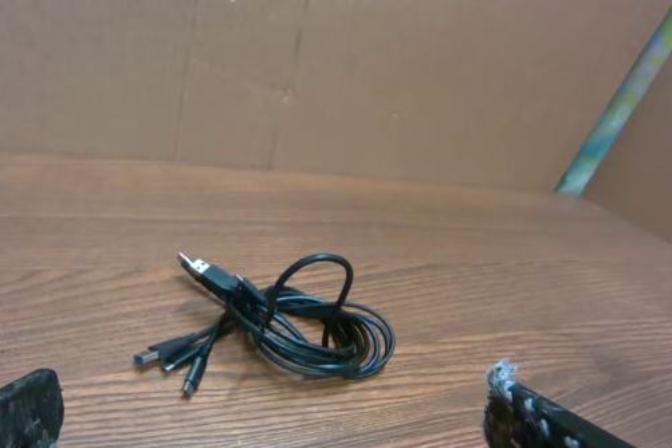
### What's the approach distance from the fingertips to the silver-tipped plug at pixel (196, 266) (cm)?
22.7

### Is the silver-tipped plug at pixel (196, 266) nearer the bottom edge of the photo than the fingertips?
no

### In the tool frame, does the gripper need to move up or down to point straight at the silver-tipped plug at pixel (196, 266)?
down

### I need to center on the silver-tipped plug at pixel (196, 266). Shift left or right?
left

